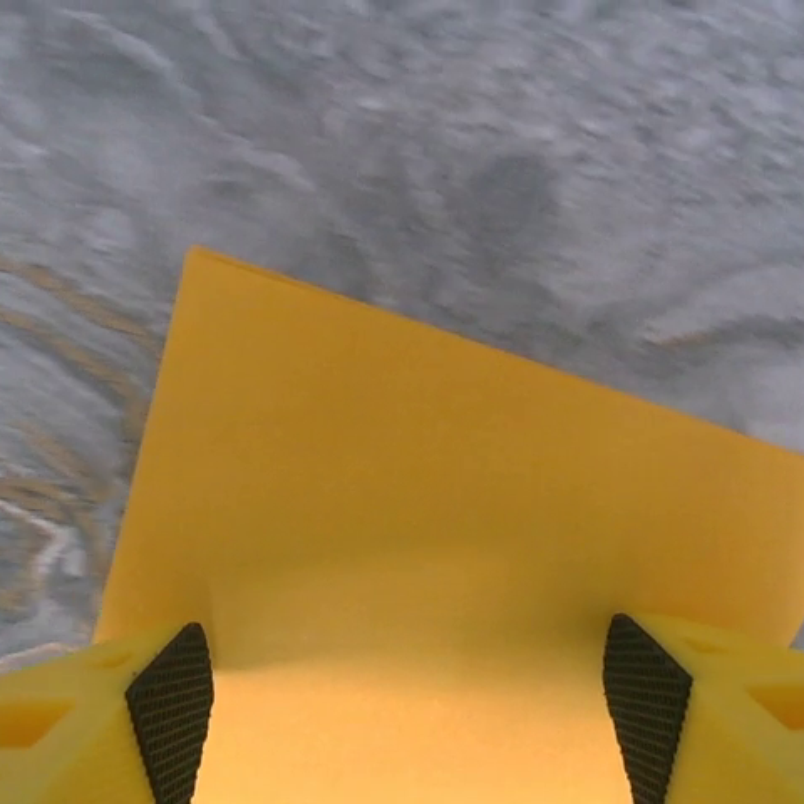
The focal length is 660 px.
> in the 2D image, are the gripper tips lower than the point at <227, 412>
Yes.
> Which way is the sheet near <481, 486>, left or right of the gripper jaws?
Right.
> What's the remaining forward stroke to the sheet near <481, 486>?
~0.6 cm.
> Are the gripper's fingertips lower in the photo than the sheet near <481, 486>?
Yes.
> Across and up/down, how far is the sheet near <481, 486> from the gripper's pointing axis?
1.0 cm right and 2.4 cm up.
